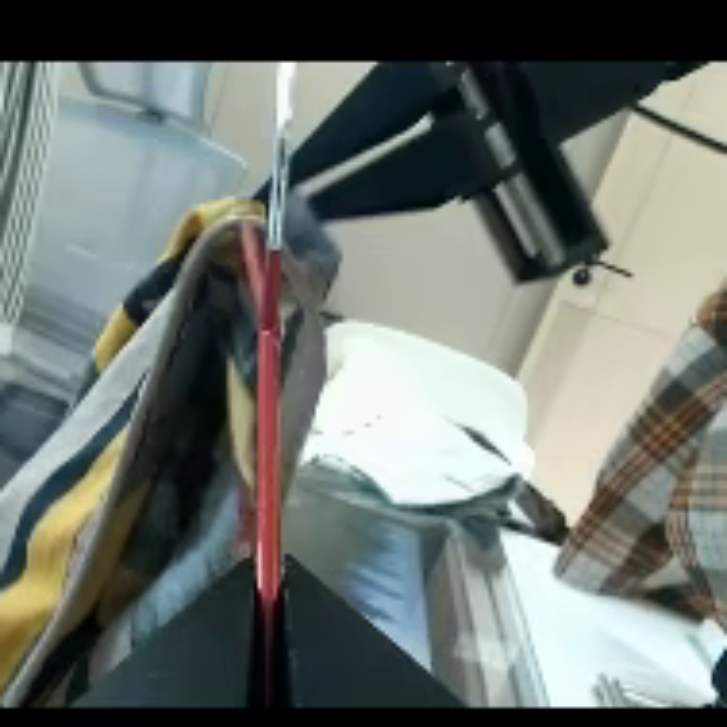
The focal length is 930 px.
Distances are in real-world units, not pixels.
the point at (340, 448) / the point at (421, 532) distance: 15.6 centimetres.
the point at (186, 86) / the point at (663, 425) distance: 128.9 centimetres.
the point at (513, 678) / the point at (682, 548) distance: 24.0 centimetres.
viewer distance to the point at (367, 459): 120.5 centimetres.
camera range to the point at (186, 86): 194.1 centimetres.
